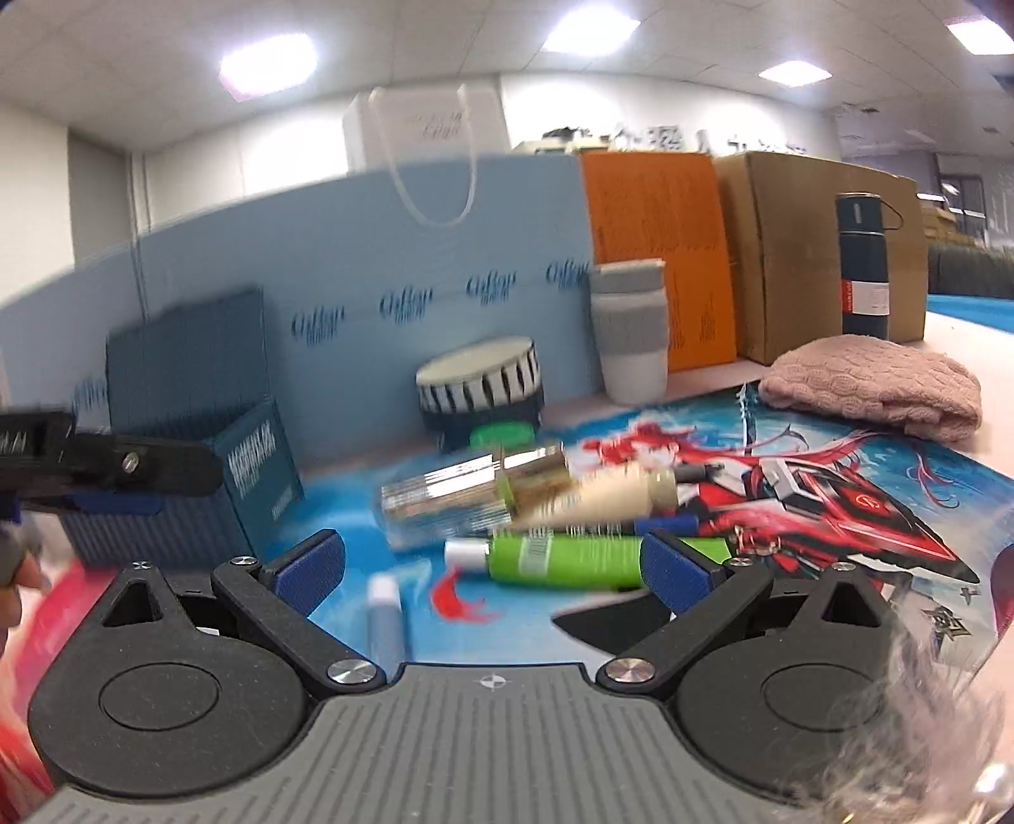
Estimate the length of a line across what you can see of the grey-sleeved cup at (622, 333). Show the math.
Real size ~ 7.9 cm
Opposite edges: (593, 336), (669, 330)
Size in the image = sqrt((669 - 593)**2 + (336 - 330)**2) = 76 px
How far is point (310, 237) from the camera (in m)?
0.40
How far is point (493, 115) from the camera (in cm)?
44.0
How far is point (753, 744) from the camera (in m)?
0.04
